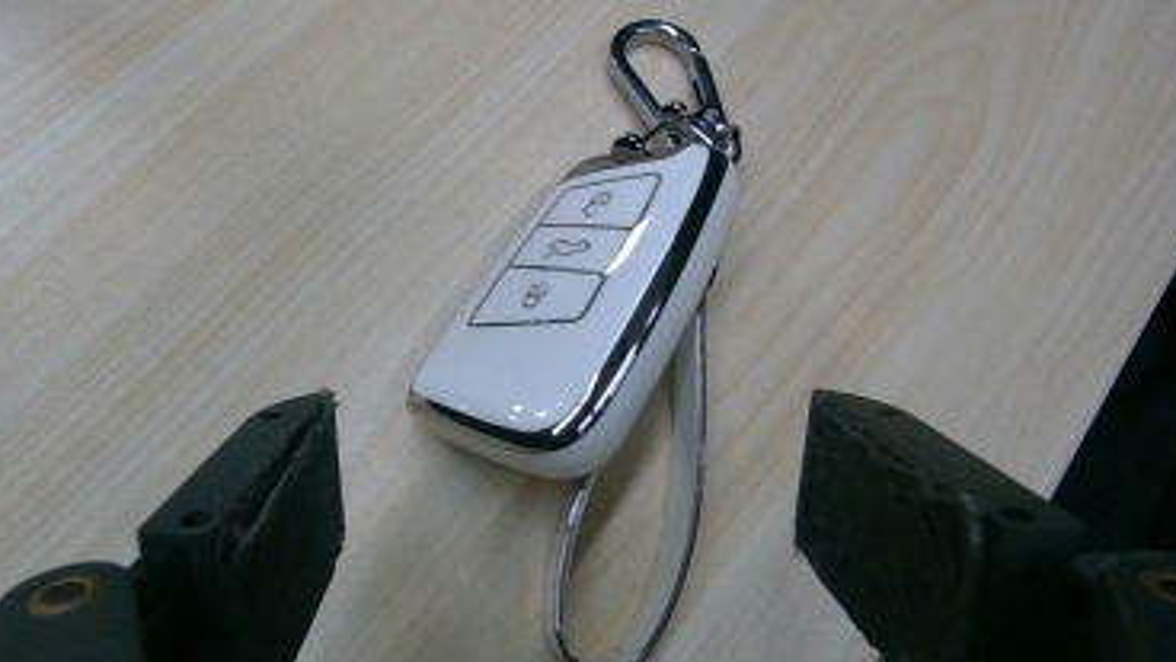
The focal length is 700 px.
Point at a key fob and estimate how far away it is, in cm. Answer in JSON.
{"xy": [538, 375], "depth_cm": 11.2}
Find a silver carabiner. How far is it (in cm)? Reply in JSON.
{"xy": [704, 126], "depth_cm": 15.2}
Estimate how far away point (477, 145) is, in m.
0.153
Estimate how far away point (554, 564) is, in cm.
12.5
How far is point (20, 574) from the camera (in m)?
0.120
